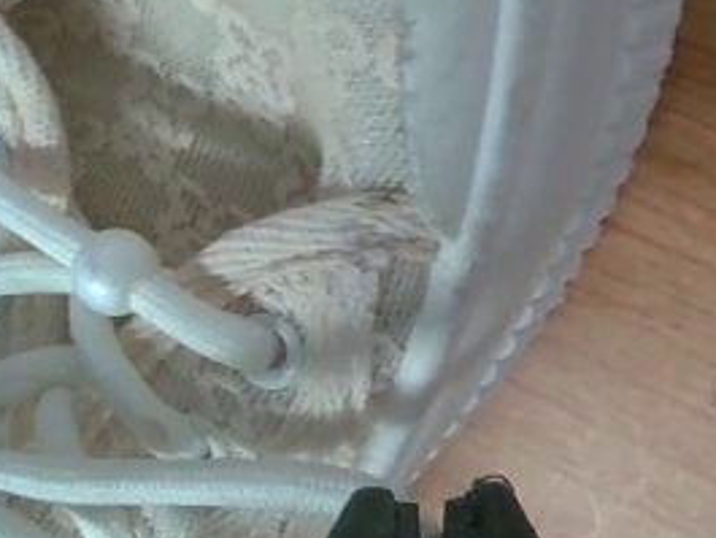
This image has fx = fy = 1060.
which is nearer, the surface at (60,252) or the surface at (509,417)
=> Should be the surface at (60,252).
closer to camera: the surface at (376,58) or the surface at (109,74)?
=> The surface at (376,58) is closer.
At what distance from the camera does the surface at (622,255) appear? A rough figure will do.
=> Approximately 150 mm.
